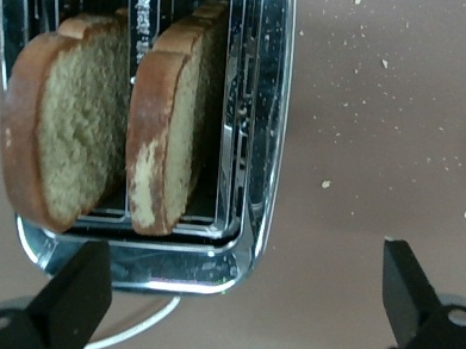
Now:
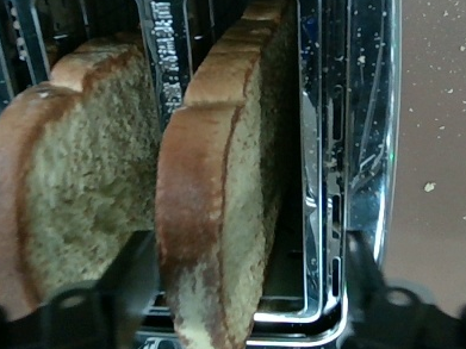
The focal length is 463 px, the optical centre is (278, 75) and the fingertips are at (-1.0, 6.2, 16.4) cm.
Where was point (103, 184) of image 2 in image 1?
[84, 107]
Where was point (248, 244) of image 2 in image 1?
[181, 160]
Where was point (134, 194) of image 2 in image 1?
[100, 125]
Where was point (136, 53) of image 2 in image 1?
[116, 25]
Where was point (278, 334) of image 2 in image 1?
[192, 243]
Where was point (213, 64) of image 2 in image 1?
[173, 32]
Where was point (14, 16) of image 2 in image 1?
out of view
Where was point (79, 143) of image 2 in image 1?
[75, 72]
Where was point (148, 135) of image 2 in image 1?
[115, 86]
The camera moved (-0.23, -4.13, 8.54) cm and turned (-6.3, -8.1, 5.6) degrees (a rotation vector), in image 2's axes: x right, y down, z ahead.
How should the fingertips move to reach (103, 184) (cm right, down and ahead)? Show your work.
Same point in image 1: (84, 107)
Lens distortion: small
Without the rotation = (84, 107) rotated by (6.3, 8.1, -5.6) degrees = (159, 70)
Disparity in y = 70 − 184 = -114 px
Pixels from centre = 70 − 75 = -5 px
Depth = (focal length × move down − pixels from centre × move ahead) ÷ disparity = (463 × (-4.13) − (-5) × 8.54) ÷ (-114) = (-1912.19 − (-42.7)) ÷ (-114) = -1869.49 ÷ (-114) = 16.4 cm
Right of the camera = (x − centre x) × depth ÷ focal length = (103 − 278) × 16.4 ÷ 463 = -6.2 cm
Down from the camera = (y − centre y) × depth ÷ focal length = (184 − 75) × 16.4 ÷ 463 = 3.9 cm
Offset = (right, down, depth) − fingertips = (-6.2, 3.9, 16.4) − (-1.0, 6.2, 16.4) = (-5.2, -2.3, 0.0) cm
Between the fingers? no
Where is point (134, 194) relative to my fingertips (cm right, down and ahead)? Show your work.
Same point in image 1: (100, 125)
Lens distortion: small
Without the rotation = (100, 125) rotated by (6.3, 8.1, -5.6) degrees = (176, 86)
Disparity in y = 86 − 194 = -108 px
Pixels from centre = 86 − 75 = 11 px
Depth = (focal length × move down − pixels from centre × move ahead) ÷ disparity = (463 × (-4.13) − 11 × 8.54) ÷ (-108) = (-1912.19 − 93.94) ÷ (-108) = -2006.13 ÷ (-108) = 18.6 cm
Right of the camera = (x − centre x) × depth ÷ focal length = (134 − 278) × 18.6 ÷ 463 = -5.8 cm
Down from the camera = (y − centre y) × depth ÷ focal length = (194 − 75) × 18.6 ÷ 463 = 4.8 cm
Offset = (right, down, depth) − fingertips = (-5.8, 4.8, 18.6) − (-1.0, 6.2, 16.4) = (-4.8, -1.4, 2.2) cm
Between the fingers? no
